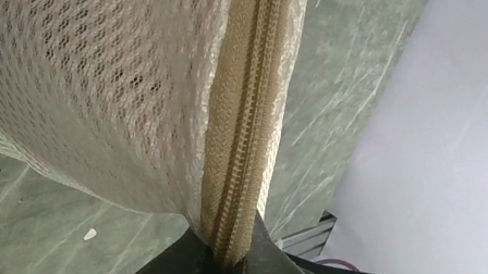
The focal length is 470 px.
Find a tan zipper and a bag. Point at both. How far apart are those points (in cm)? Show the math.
Tan zipper: at (246, 81), depth ≈ 9.3 cm
Bag: at (102, 4), depth ≈ 11.3 cm
Gap in the image plane ≈ 4.1 cm
Depth gap = 11.3 − 9.3 = 2.0 cm
Total distance = √(gap in the image plane² + depth gap²) = √(4.1² + 2.0²) = 4.6 cm
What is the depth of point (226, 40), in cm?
9.5
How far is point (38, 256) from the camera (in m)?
0.302
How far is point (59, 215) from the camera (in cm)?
29.9
